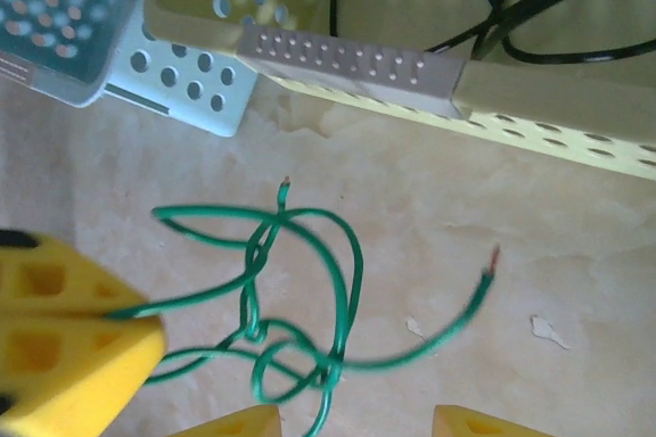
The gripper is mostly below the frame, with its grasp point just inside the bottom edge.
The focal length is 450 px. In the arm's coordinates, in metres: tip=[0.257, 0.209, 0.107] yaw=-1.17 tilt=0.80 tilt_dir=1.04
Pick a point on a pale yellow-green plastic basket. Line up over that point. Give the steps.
Pale yellow-green plastic basket: pixel (639, 116)
Spot straight below the gripper: (485, 383)
Gap right in the image ≈ 0.056 m
Gap up in the image ≈ 0.061 m
Image right, in the arm's axes = (cos(yaw), sin(yaw)) = (cos(-1.17), sin(-1.17)) = (0.390, -0.921)
Image up, in the arm's axes = (-sin(yaw), cos(yaw)) = (0.921, 0.390)
Move = gap right × image right + gap up × image up = 0.056 × (0.390, -0.921) + 0.061 × (0.921, 0.390) = (0.078, -0.028) m
Goal = tip + move = (0.257, 0.209) + (0.078, -0.028) = (0.335, 0.181) m
Length of the move = √(0.078² + (-0.028)²) = 0.083 m
Lined up to begin with (within 0.02 m)? 0.083 ≥ 0.02, so no
